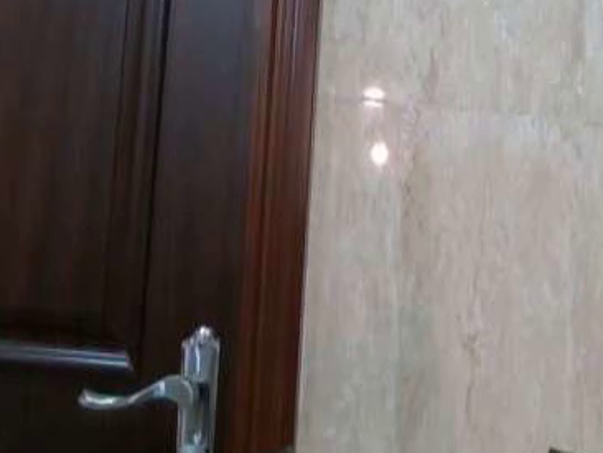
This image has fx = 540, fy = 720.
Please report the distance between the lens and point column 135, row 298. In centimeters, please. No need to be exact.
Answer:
61 centimeters from the camera.
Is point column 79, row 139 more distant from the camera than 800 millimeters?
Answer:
nope
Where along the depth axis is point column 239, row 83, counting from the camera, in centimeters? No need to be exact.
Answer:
About 62 centimeters.
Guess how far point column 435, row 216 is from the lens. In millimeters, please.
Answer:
Approximately 474 millimeters.
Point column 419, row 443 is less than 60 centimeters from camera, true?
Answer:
yep
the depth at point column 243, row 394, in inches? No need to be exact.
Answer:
Roughly 18 inches from the viewpoint.
